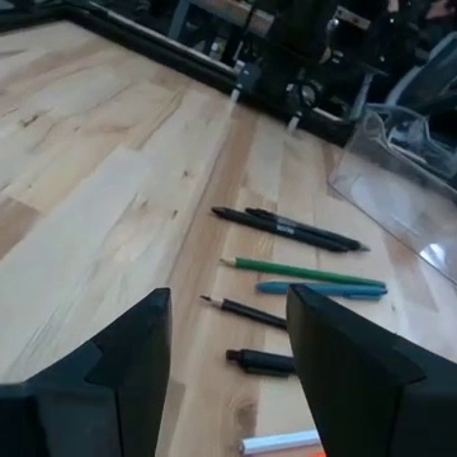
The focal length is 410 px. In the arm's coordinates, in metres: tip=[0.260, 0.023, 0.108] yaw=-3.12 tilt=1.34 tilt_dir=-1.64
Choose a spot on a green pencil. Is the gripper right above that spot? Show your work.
Green pencil: pixel (304, 272)
Where the gripper would land: below the image
Offset right in the image ~ 0.139 m
Offset up in the image ~ 0.198 m
Image right, in the arm's axes = (cos(yaw), sin(yaw)) = (cos(-3.12), sin(-3.12)) = (-1.000, -0.022)
Image up, in the arm's axes = (-sin(yaw), cos(yaw)) = (0.022, -1.000)
Move = offset right * image right + offset up * image up = 0.139 * (-1.000, -0.022) + 0.198 * (0.022, -1.000) = (-0.135, -0.201) m
Target = tip + move = (0.260, 0.023) + (-0.135, -0.201) = (0.125, -0.178) m
Distance to move = sqrt((-0.135)**2 + (-0.201)**2) = 0.242 m
Lined up (within 0.02 m)? 0.242 >= 0.02, so no
